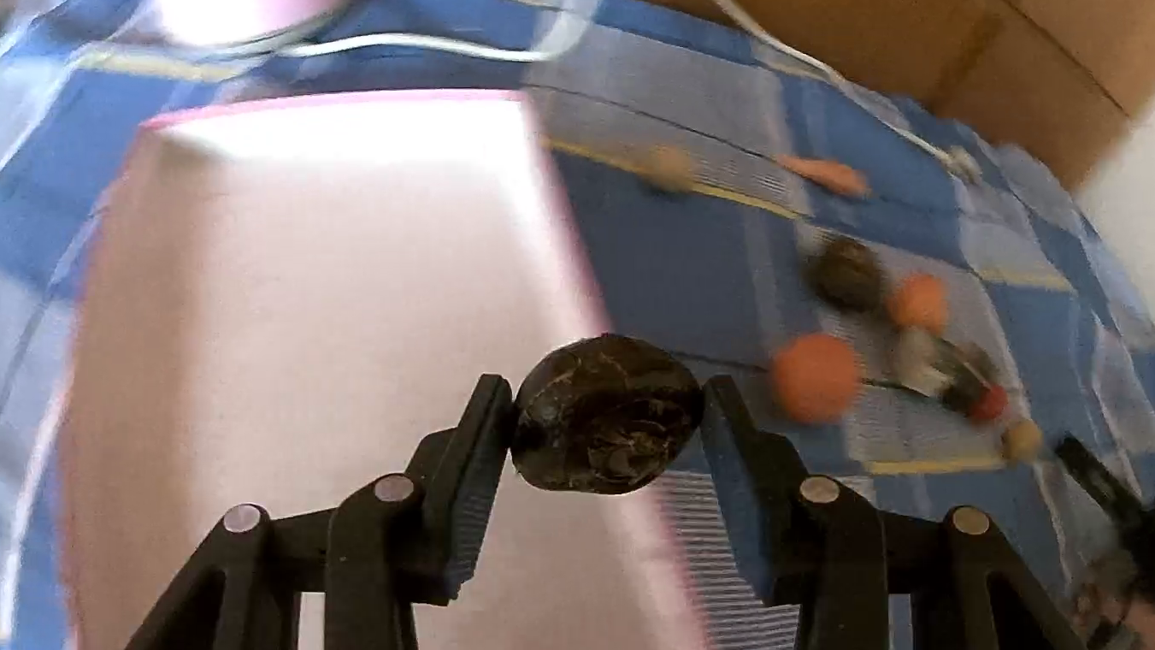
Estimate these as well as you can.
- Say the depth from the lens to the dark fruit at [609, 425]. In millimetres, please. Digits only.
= 97
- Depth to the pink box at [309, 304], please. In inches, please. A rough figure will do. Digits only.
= 7
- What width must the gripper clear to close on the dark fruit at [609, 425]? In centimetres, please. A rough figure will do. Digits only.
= 4
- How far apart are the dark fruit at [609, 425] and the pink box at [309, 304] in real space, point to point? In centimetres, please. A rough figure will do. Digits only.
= 14
